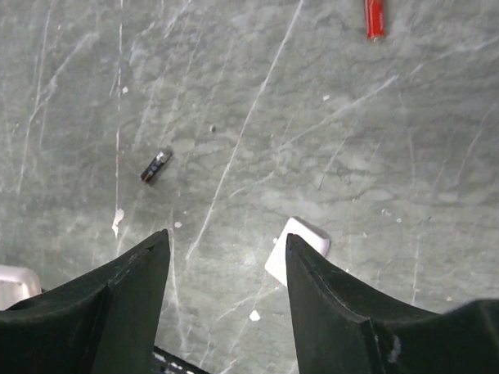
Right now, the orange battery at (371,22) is 17cm from the gripper tips.
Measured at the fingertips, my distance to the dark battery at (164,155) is 19cm.
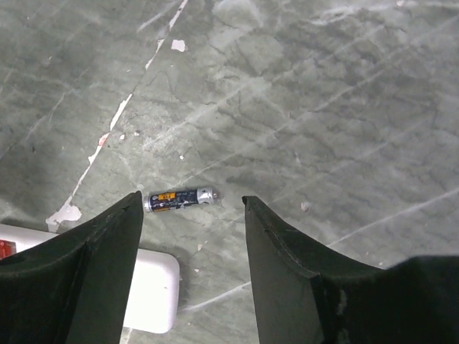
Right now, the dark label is 4cm from the gripper tips.
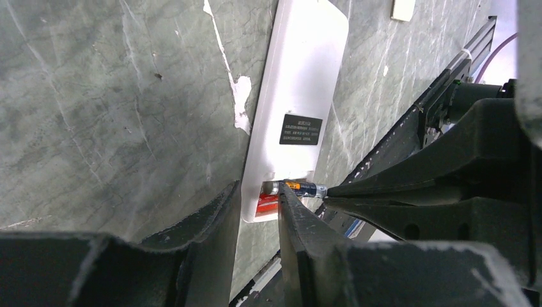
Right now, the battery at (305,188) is 4cm from the gripper tips.
